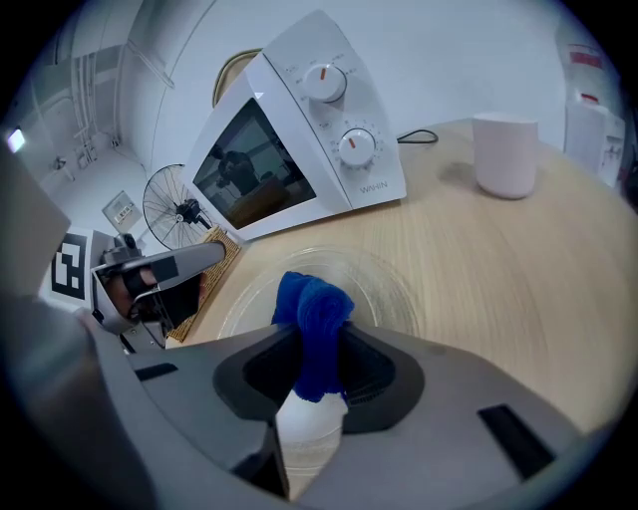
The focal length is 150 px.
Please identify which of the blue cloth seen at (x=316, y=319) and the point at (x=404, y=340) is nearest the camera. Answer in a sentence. In the depth comparison of the blue cloth seen at (x=316, y=319) and the point at (x=404, y=340), the closer one is the point at (x=404, y=340).
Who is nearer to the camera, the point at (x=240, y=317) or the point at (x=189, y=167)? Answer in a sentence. Between the point at (x=189, y=167) and the point at (x=240, y=317), the nearer to the camera turns out to be the point at (x=240, y=317).
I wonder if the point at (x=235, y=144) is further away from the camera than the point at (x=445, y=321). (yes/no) yes
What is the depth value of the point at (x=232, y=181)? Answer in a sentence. The estimated depth of the point at (x=232, y=181) from the camera is 25cm.
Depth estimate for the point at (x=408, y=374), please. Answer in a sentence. The point at (x=408, y=374) lies at roughly 4cm from the camera.
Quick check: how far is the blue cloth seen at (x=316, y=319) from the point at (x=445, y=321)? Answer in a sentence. The segment joining the blue cloth seen at (x=316, y=319) and the point at (x=445, y=321) has a length of 10cm.
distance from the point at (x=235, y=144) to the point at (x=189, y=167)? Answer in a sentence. From the point at (x=235, y=144) to the point at (x=189, y=167) it is 16cm.
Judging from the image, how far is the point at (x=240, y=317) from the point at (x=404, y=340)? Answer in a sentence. Going straight from the point at (x=240, y=317) to the point at (x=404, y=340) covers 23cm.
